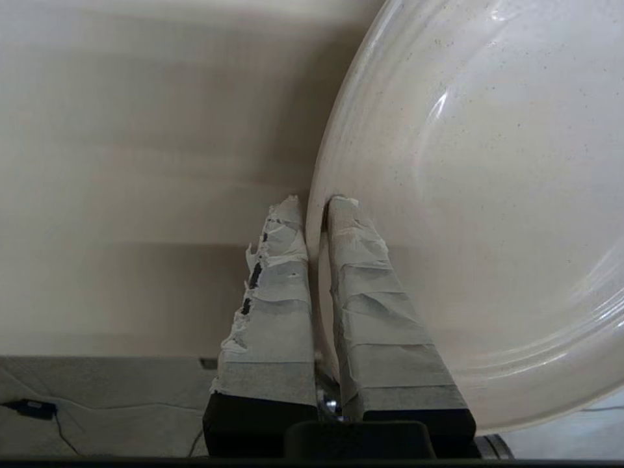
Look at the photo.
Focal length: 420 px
What is the distance between the camera and the surface at (293, 160)? Round it.
Answer: 0.15 meters
Taking depth into account, what's the distance between the counter at (59, 162) and the plate at (500, 195)? Round it.
Answer: 0.17 meters
Work out how far the plate at (500, 195) is from the camera's viewpoint. Round it.
Answer: 0.19 meters
Measure the surface at (461, 327) to the surface at (49, 192), straight line. Round it.
Answer: 0.19 meters
Looking at this photo, is the surface at (46, 136) farther from the camera than the surface at (497, 292)? Return a boolean.
Answer: False
Say the depth of the counter at (59, 162). Round it.
Answer: 0.13 meters
